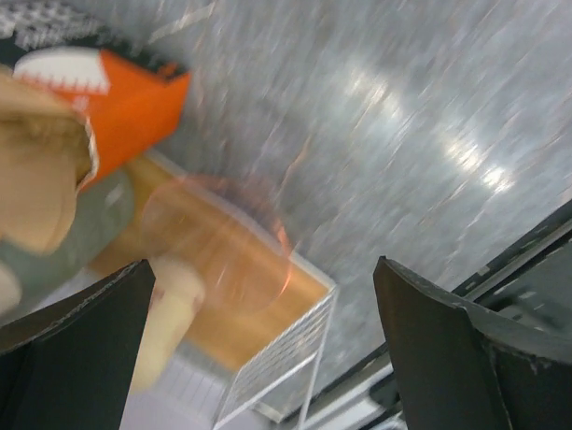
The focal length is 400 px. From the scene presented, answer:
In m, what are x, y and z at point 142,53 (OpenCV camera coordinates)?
(-0.113, -0.127, 0.311)

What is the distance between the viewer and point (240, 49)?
0.304 m

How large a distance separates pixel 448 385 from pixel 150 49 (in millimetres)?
323

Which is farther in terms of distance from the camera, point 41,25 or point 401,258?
point 401,258

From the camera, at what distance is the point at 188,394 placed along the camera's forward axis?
0.496 metres

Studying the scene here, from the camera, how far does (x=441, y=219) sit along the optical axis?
335 millimetres

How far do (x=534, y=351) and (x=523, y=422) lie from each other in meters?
0.011

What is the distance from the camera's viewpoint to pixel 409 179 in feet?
1.063

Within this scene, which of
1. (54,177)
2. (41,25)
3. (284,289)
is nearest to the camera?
(54,177)

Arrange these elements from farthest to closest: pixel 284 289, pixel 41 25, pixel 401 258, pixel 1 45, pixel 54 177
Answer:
pixel 284 289 → pixel 401 258 → pixel 41 25 → pixel 1 45 → pixel 54 177

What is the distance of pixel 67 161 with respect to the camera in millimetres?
230

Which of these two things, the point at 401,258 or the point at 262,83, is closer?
the point at 262,83

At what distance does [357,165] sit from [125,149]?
177 millimetres

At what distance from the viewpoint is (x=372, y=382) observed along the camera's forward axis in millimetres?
450

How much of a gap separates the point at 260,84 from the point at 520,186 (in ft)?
0.689

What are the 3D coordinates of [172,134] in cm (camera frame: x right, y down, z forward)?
(-10.2, -7.2, 35.6)

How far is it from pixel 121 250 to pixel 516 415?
416mm

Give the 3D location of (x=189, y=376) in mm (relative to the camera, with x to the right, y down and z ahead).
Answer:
(-124, 207, 510)

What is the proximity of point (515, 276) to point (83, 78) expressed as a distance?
0.361 m

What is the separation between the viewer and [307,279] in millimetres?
389

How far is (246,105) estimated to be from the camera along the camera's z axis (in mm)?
326

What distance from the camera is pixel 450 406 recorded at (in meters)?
0.089
